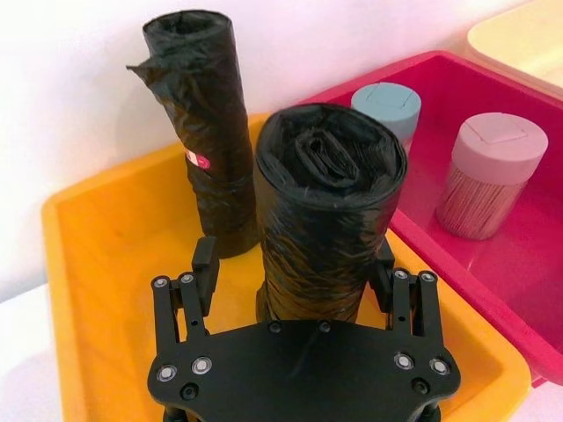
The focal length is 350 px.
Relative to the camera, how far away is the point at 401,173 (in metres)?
0.093

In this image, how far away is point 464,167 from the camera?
226 mm

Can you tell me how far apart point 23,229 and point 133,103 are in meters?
0.127

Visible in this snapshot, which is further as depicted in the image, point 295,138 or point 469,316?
point 469,316

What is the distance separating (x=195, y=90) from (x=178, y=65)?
0.047ft

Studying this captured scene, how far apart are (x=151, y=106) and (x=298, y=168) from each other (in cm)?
17.5

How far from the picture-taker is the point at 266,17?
9.49 inches

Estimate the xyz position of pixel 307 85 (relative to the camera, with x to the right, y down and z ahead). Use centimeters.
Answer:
(2.3, -10.8, 29.4)

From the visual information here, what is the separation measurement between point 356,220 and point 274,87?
0.213m

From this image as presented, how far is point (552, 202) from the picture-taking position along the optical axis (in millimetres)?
279

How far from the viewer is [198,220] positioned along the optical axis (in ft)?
1.014

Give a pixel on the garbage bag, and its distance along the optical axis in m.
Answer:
(325, 212), 0.091 m

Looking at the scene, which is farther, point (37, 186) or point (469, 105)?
point (469, 105)

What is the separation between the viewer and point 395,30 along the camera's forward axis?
1.019ft

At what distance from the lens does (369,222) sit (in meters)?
0.096

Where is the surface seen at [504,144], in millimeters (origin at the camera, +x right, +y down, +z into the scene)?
(139, -42, 212)

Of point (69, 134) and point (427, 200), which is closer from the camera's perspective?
point (69, 134)

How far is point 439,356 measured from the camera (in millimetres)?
105
